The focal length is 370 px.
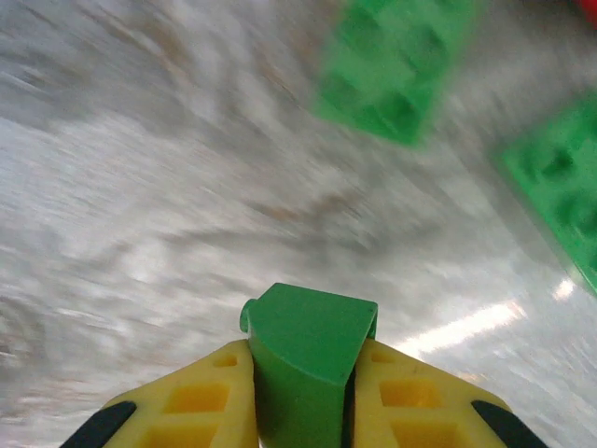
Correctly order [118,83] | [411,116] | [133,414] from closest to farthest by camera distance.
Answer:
[133,414] → [411,116] → [118,83]

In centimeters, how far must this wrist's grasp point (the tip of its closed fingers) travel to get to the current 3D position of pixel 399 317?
4.8

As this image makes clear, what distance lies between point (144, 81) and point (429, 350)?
0.140 meters

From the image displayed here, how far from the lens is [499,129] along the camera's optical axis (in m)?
0.106

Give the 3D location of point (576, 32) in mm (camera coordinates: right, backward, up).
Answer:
(73, -96, 51)

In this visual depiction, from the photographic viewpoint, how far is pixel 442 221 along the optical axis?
0.116 metres

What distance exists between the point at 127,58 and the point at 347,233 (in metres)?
0.102

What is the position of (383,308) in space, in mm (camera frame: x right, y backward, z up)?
(30, -128, -30)

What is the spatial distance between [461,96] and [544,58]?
0.022 m

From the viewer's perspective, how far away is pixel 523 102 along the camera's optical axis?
0.337 ft

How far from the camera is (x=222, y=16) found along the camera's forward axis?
0.119 meters

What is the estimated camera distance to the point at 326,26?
0.366 feet

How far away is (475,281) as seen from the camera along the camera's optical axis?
0.386 feet

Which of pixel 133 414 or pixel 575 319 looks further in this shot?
pixel 575 319

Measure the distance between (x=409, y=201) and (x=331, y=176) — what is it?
0.027 meters

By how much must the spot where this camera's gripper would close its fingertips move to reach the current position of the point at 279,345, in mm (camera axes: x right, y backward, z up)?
(-5, 16, 10)

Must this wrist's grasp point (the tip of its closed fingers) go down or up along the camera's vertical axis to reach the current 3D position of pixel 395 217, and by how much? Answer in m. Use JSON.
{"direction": "up", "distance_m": 0.038}

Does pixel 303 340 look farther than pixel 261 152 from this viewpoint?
No

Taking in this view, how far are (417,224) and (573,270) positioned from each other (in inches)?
1.88

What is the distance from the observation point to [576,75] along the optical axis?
9.8cm

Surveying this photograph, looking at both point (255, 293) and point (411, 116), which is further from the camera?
point (255, 293)

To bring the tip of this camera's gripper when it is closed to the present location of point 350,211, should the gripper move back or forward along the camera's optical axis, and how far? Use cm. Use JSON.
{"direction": "forward", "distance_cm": 3.0}

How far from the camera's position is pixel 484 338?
0.121m

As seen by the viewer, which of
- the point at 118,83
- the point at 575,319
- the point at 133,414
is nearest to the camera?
the point at 133,414

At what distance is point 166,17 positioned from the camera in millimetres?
124

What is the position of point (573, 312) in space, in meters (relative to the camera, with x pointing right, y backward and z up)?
(0.085, -0.112, -0.027)

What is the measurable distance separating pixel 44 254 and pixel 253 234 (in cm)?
10.4
